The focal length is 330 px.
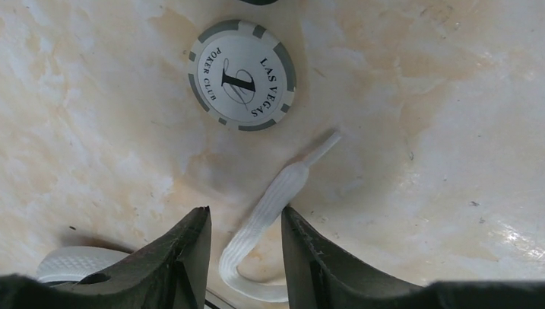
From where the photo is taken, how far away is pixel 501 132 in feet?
0.337

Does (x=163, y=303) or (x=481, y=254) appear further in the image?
(x=481, y=254)

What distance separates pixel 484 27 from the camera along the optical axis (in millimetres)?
89

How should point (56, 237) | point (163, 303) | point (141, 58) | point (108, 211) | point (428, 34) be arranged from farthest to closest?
point (56, 237)
point (108, 211)
point (141, 58)
point (428, 34)
point (163, 303)

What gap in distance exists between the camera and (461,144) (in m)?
0.108

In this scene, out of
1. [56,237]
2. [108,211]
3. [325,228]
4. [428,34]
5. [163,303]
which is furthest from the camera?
[56,237]

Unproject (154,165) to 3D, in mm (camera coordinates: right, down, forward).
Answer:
(-58, 5, 159)

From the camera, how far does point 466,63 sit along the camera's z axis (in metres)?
0.095

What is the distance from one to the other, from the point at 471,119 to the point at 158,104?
4.48 inches

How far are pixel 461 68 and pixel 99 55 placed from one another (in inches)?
5.10

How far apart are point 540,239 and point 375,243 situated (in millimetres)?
56

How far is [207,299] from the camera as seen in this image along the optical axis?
8.25 inches

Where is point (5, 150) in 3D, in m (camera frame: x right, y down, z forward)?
(-0.167, -0.003, 0.194)

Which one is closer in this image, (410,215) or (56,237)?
(410,215)

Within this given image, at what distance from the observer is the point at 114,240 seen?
0.708 ft

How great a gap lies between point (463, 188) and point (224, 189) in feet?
0.316

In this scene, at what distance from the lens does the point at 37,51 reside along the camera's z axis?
140 millimetres

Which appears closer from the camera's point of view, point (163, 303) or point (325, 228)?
point (163, 303)

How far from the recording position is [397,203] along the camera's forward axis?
129 millimetres

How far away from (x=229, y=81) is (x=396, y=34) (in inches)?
2.16

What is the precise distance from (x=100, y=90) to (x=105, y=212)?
0.299ft

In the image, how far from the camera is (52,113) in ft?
0.526

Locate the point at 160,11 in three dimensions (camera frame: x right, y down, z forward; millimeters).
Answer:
(-39, -49, 113)
